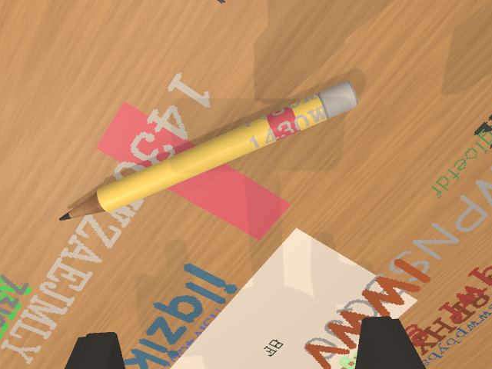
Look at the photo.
[INFO] the marker seen at column 220, row 150 lateral offset from the fingertips: left by 0.2 in
[INFO] the spot at column 197, row 208 sideways distance from gripper: left by 0.7 in
[INFO] the spot at column 284, row 94 lateral offset from the fingertips: right by 0.8 in
[INFO] the spot at column 47, row 367 distance (gripper tips): 7.1 in
[INFO] fingertips to the marker seen at column 220, row 150 along approach axis: 3.3 in
